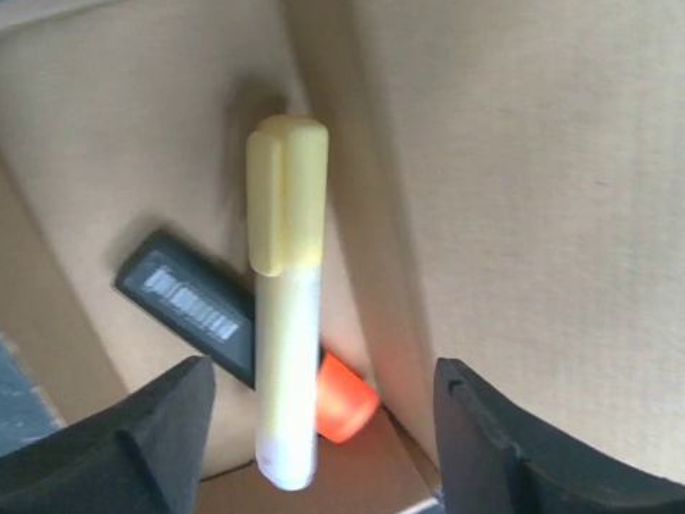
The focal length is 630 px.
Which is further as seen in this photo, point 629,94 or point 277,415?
point 277,415

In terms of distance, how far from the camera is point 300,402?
0.677 ft

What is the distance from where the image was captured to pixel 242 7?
0.593 feet

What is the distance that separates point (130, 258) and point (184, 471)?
0.091 meters

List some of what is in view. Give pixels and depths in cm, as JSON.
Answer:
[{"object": "paper box", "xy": [29, 189], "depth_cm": 18.1}, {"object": "yellow marker", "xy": [285, 304], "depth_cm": 19.3}]

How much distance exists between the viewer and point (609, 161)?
138mm

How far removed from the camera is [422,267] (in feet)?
0.565

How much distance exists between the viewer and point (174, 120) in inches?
7.36

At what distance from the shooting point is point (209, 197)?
199 mm

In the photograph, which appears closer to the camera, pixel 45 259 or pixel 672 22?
pixel 672 22

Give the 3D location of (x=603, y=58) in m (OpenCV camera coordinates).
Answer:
(0.053, -0.040, 0.128)

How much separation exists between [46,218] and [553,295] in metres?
0.145

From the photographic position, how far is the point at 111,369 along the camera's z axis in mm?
208

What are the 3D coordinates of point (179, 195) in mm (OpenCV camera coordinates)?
(-50, -19, 195)

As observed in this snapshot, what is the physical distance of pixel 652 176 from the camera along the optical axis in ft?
0.446

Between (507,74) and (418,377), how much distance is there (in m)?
0.107

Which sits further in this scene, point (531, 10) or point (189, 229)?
point (189, 229)

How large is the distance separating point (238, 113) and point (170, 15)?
32 mm
